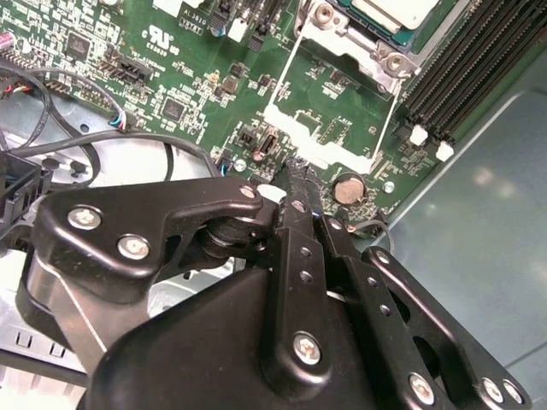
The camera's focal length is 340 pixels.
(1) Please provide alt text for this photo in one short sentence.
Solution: A black robotic gripper reaches toward a green computer motherboard.
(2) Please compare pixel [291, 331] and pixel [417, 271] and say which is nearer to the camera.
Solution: Pixel [291, 331] is closer.
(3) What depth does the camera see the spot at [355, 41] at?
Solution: The spot at [355, 41] sits about 0.173 m away.
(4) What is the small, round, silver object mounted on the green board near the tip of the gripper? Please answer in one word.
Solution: Battery
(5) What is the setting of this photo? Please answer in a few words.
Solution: Inside an open computer case
